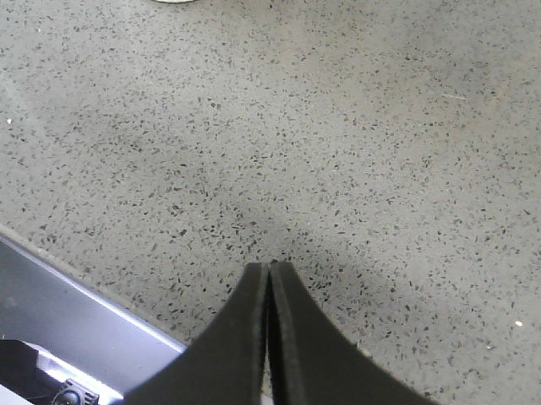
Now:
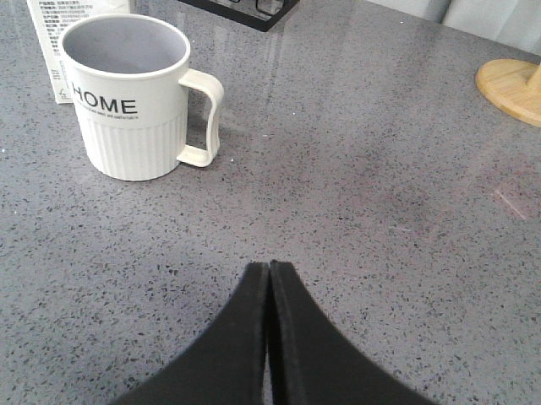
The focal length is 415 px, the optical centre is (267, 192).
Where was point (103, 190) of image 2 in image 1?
[134, 11]
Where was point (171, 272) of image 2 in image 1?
[213, 106]
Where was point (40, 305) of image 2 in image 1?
[75, 129]
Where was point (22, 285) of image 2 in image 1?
[54, 108]
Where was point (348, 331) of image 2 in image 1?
[406, 179]
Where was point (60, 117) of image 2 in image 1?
out of view
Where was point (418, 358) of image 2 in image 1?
[482, 211]
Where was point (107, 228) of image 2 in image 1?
[141, 54]
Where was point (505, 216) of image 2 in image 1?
out of view
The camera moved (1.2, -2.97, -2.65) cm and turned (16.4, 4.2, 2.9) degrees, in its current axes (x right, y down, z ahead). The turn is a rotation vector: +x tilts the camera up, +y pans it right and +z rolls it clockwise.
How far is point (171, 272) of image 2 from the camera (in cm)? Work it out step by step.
Match in image 1: (213, 106)
Lens distortion: small
Corrected for the turn = (213, 106) rotated by (-16.4, -4.2, -2.9) degrees = (181, 229)
Parallax in y = 229 - 272 = -43 px
Pixels from centre = 229 - 192 = 37 px
Depth = (focal length * move down - pixels from centre * move ahead) / parallax = (415 * (-2.97) - 37 * (-2.65)) / (-43) = (-1232.55 - (-98.05)) / (-43) = -1134.5 / (-43) = 26.4 cm
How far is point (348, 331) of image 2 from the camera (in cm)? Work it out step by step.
Match in image 1: (406, 179)
Lens distortion: small
Corrected for the turn = (406, 179) rotated by (-16.4, -4.2, -2.9) degrees = (379, 293)
Parallax in y = 293 - 331 = -38 px
Pixels from centre = 293 - 192 = 101 px
Depth = (focal length * move down - pixels from centre * move ahead) / parallax = (415 * (-2.97) - 101 * (-2.65)) / (-38) = (-1232.55 - (-267.65)) / (-38) = -964.9 / (-38) = 25.4 cm
